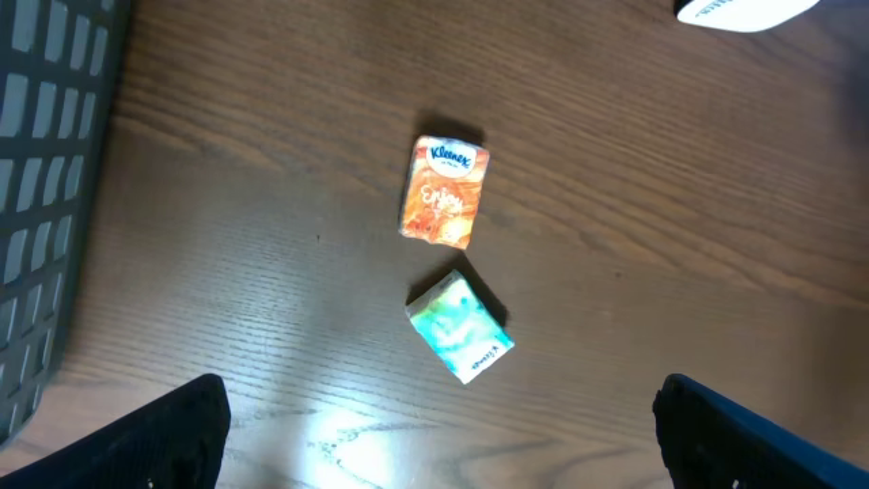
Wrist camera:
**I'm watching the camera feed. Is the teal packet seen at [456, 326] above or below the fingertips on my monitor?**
above

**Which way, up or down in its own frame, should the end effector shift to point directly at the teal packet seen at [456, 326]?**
down

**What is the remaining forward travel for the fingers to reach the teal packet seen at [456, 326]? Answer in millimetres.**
201

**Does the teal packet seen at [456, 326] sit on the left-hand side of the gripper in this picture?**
no

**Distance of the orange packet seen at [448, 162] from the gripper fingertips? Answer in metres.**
0.23

